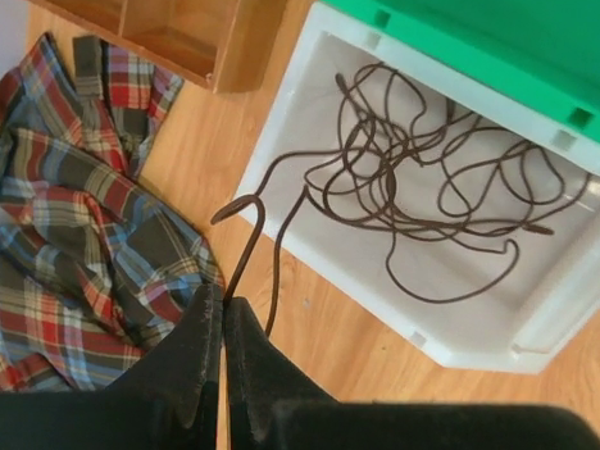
> Depth to the surface at (548, 186), please.
Depth: 0.305 m.
> how far away is the surface at (581, 344) from the camera in this shot
Around 0.321 m.
> Which is at less depth: the surface at (486, 145) or the surface at (483, 44)?
Looks like the surface at (483, 44).
